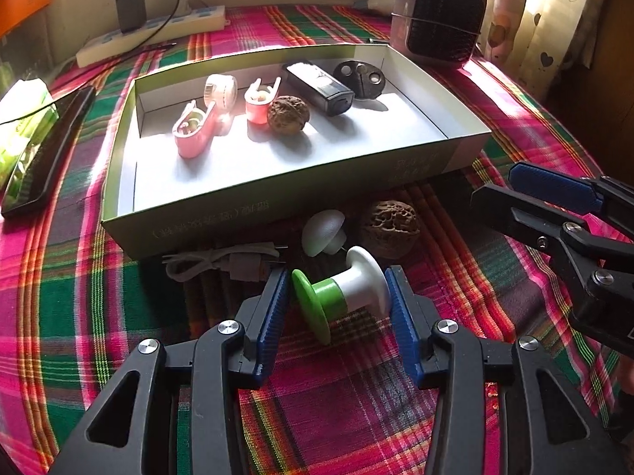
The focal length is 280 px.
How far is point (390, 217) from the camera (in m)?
0.131
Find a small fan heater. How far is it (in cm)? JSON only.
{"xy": [440, 17], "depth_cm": 25.8}
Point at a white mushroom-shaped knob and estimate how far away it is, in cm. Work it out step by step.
Pixel: (323, 229)
Edge pixels: (301, 234), (345, 231)
Span in the image = sqrt((345 - 301)^2 + (234 - 231)^2) = 44 px
Actual span: about 2.0 cm
Depth = focal length * actual span / span in the image = 280 * 2.0 / 44 = 12.7 cm
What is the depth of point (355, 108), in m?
0.223
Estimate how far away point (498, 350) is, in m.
0.066
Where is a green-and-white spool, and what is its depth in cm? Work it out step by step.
Pixel: (341, 294)
Edge pixels: (301, 310), (384, 278)
Span in the image = sqrt((384 - 301)^2 + (310 - 278)^2) = 89 px
Actual span: about 3.4 cm
Depth = focal length * actual span / span in the image = 280 * 3.4 / 89 = 10.7 cm
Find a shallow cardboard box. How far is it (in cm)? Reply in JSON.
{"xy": [291, 196], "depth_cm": 13.3}
